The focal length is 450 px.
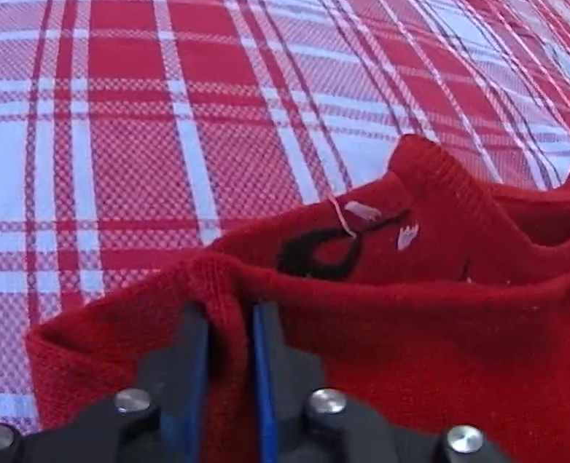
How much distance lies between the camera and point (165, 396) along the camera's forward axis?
0.254ft

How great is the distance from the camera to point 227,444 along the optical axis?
0.10 meters

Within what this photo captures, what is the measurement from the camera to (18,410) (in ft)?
0.34

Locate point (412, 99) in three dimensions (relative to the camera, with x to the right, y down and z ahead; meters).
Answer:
(0.072, -0.072, 0.233)

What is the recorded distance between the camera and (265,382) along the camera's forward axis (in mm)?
86

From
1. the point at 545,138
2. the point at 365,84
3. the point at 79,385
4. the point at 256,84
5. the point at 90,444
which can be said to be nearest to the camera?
the point at 90,444

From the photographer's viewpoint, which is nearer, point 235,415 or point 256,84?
point 235,415

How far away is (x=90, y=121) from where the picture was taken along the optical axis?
156mm

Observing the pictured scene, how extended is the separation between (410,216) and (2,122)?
0.16 meters

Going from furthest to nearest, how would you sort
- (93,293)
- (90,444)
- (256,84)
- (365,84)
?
(365,84)
(256,84)
(93,293)
(90,444)

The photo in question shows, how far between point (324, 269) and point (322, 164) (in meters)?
0.05

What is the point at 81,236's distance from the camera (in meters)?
0.14

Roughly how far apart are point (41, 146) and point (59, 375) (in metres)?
0.09

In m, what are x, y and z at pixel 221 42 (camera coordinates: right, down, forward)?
(-0.030, -0.094, 0.205)

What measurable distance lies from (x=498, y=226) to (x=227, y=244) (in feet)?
0.39

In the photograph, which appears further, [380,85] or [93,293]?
[380,85]

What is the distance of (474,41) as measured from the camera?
1.023 ft

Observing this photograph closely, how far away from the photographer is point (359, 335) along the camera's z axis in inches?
5.24

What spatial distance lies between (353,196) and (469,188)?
5.5cm

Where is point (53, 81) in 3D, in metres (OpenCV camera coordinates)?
(-0.096, -0.063, 0.161)

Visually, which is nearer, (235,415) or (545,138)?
(235,415)

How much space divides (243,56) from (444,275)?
0.14 m

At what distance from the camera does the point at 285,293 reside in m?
0.12
